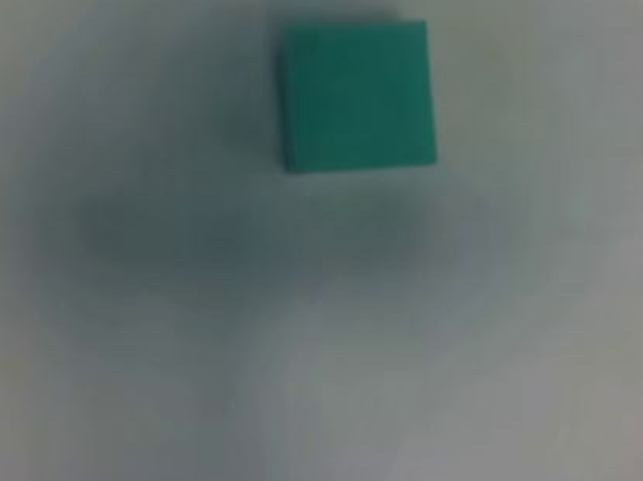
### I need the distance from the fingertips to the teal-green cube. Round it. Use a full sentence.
The teal-green cube is located 14 cm from the end effector's fingertips.

